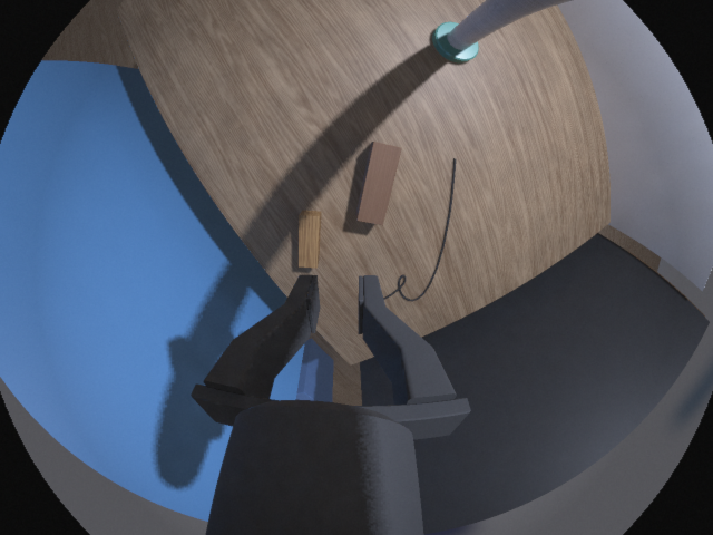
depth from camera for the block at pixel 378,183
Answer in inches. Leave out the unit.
14.6
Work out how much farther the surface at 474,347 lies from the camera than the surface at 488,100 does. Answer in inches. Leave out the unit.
10.0
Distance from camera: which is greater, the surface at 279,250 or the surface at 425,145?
surface at 279,250
